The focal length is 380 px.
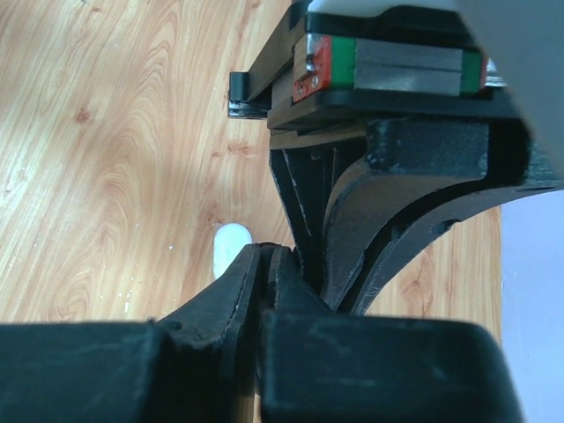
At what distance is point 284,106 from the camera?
86 mm

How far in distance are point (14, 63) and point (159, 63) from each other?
0.465 ft

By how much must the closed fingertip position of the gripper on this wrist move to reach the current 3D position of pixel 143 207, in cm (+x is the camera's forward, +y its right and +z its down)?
(23.8, -13.5, -2.1)

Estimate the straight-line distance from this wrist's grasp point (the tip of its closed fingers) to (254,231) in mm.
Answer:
280

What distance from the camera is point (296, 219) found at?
15.3cm

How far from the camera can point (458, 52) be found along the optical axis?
64mm

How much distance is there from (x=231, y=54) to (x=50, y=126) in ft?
0.74

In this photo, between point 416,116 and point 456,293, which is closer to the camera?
point 416,116

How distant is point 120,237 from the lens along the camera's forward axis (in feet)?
1.22

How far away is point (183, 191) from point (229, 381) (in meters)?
0.36

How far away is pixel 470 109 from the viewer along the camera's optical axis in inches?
2.54

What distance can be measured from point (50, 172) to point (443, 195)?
0.38 meters

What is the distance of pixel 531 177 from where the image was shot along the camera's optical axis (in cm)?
7.0

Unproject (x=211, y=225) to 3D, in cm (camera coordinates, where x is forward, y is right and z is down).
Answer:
(41.1, -7.7, 1.5)

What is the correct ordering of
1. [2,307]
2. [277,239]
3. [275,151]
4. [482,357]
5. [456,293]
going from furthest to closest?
[456,293] → [277,239] → [2,307] → [275,151] → [482,357]

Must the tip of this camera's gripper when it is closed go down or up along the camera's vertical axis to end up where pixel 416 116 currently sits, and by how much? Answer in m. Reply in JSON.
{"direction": "up", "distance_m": 0.033}

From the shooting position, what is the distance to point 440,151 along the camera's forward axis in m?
0.07

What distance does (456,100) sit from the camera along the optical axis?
2.52 inches

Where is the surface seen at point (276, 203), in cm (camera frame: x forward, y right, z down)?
(44.6, -0.7, -1.0)

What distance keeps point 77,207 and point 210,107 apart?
182mm

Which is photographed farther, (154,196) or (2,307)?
(154,196)

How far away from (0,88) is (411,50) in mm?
431

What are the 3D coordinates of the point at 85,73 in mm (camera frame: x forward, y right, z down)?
(396, -209, -147)

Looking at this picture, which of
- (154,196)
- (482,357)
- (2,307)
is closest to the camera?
(482,357)

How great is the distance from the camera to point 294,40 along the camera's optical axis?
72 millimetres

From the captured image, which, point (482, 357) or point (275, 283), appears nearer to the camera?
point (482, 357)

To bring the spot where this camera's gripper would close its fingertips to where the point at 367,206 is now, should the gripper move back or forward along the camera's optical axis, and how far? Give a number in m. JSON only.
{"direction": "back", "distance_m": 0.060}
